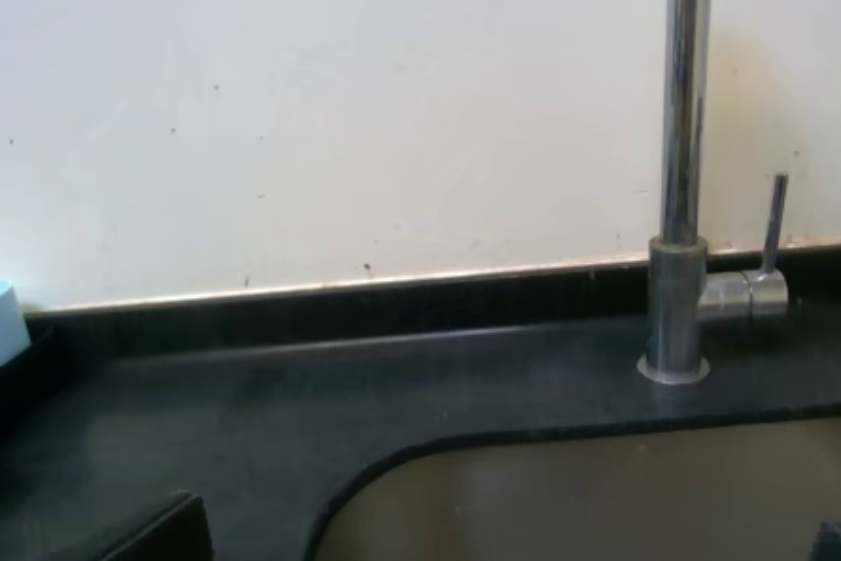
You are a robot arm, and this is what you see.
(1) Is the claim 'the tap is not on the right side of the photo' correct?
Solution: No
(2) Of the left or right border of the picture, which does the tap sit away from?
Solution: Left
